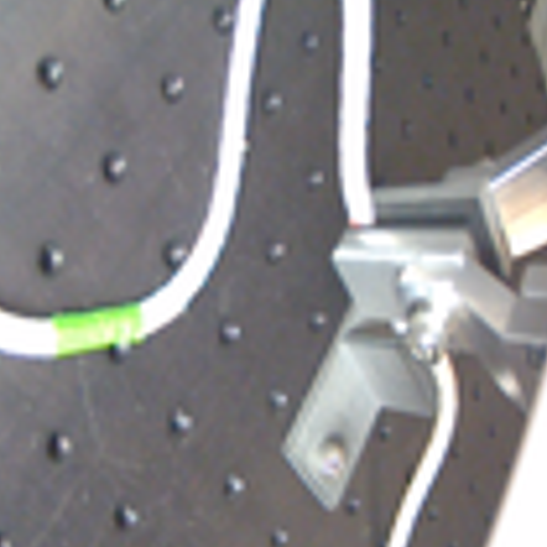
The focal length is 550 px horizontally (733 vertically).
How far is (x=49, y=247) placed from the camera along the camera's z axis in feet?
0.412

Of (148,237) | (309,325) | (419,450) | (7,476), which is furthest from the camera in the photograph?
(419,450)

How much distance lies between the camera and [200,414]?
154mm

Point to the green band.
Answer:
(96, 330)

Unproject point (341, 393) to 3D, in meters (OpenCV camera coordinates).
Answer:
(0.023, 0.031, 0.187)

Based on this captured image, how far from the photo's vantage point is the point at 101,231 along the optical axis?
134mm

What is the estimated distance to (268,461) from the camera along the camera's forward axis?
6.67 inches

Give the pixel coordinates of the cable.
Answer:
[356,75]

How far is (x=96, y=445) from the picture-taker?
0.439ft

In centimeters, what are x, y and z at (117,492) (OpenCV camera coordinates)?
(-4.1, 4.4, 13.7)

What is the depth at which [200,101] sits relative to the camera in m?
0.153

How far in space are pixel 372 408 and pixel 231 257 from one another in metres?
0.074

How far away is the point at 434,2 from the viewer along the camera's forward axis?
22.9 centimetres

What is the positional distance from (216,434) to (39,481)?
0.174 feet

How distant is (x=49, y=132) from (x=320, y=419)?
0.110m

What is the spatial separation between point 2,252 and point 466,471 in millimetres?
215

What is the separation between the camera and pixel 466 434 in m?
0.245

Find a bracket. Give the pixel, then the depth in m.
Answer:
[346, 424], 0.189 m

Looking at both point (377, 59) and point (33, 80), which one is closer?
point (33, 80)

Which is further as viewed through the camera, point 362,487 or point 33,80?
point 362,487
